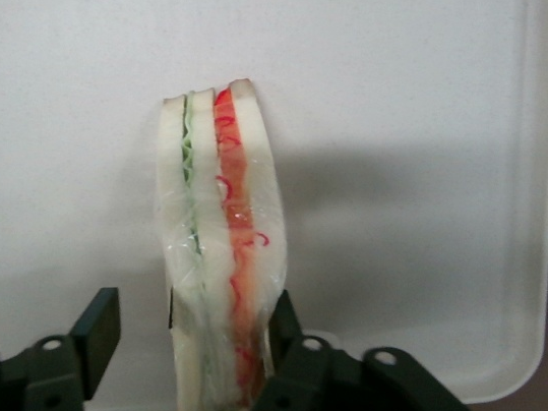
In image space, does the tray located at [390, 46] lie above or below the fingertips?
Above.
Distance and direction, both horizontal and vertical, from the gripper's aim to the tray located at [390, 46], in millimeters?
right: 96, then up: 112
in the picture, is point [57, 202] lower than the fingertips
No.
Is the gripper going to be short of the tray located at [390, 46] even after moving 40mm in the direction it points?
Yes.
